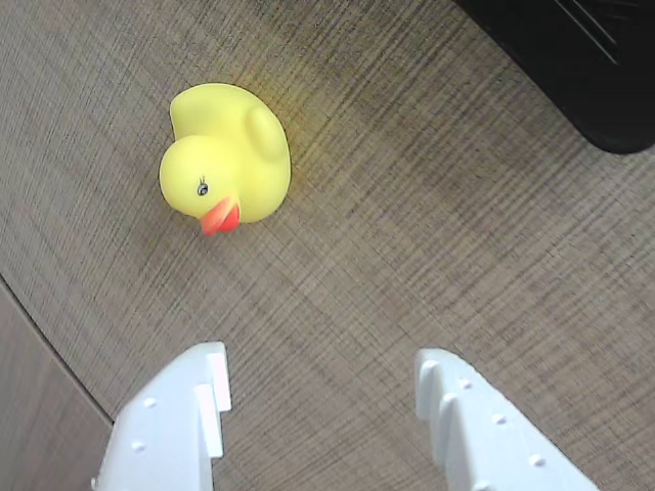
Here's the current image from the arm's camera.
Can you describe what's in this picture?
A yellow toy duck with a reddish-orange beak sits on a brownish-grey surface, with a black object at the top right and two white gripper fingers at the bottom.
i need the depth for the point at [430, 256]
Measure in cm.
~13 centimetres.
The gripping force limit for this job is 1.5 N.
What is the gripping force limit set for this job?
The gripping force limit is 1.5 N.
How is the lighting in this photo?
Bright and fairly even
